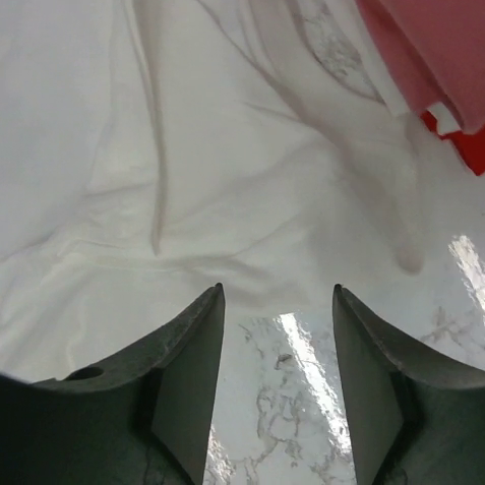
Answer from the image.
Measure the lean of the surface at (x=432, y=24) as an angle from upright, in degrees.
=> 89
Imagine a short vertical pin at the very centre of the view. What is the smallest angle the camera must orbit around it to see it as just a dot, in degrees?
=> 24
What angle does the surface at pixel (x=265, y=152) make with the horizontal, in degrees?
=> 1
